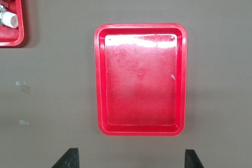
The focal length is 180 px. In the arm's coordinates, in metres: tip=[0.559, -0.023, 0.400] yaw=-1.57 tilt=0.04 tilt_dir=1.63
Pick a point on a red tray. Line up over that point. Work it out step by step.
Red tray: pixel (141, 80)
Going straight down, the gripper lands at: (146, 91)
Offset right in the image ~ -0.017 m
Offset up in the image ~ 0.036 m
Image right, in the arm's axes = (cos(yaw), sin(yaw)) = (cos(-1.57), sin(-1.57)) = (0.001, -1.000)
Image up, in the arm's axes = (-sin(yaw), cos(yaw)) = (1.000, 0.001)
Move = offset right * image right + offset up * image up = -0.017 * (0.001, -1.000) + 0.036 * (1.000, 0.001) = (0.036, 0.017) m
New position = tip + move = (0.559, -0.023) + (0.036, 0.017) = (0.595, -0.006) m
Length of the move = sqrt(0.036**2 + 0.017**2) = 0.040 m
Lined up to begin with (within 0.02 m)? 0.040 >= 0.02, so no
